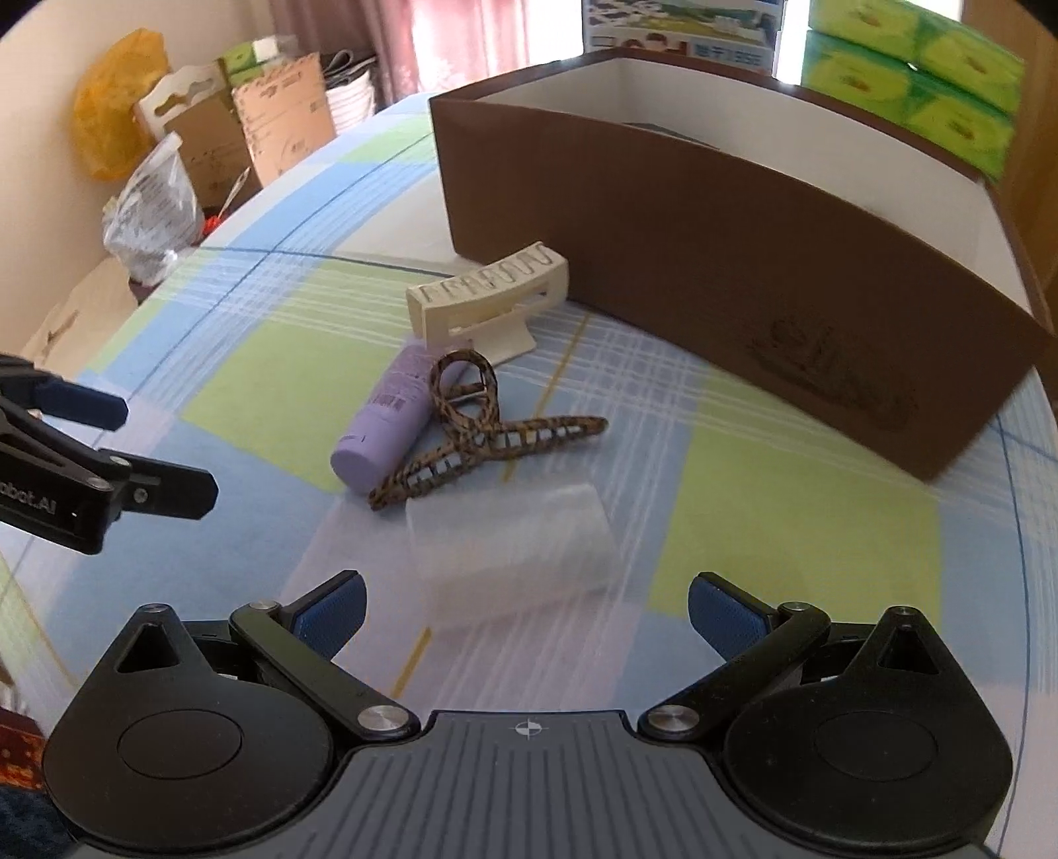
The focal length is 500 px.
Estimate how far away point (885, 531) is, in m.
0.20
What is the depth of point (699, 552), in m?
0.20
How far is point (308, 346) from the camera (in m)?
0.29
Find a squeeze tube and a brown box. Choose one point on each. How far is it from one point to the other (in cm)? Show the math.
Squeeze tube: at (389, 423), depth ≈ 21.6 cm
Brown box: at (728, 278), depth ≈ 21.4 cm
Difference across the image ≈ 17.4 cm
Depth difference = 21.6 − 21.4 = 0.2 cm
Total distance = √(difference across the image² + depth difference²) = √(17.4² + 0.2²) = 17.4 cm
